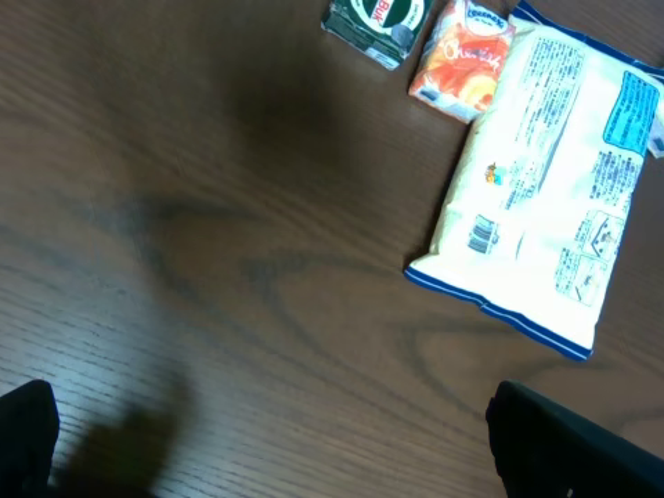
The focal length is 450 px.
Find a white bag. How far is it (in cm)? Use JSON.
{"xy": [519, 257], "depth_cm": 29.3}
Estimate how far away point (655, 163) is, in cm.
38.3
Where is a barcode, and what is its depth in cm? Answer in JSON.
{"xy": [482, 234], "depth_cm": 29.5}
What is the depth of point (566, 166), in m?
0.30
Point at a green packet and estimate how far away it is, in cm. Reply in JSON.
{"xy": [378, 25], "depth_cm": 29.1}
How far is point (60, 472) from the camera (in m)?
0.25
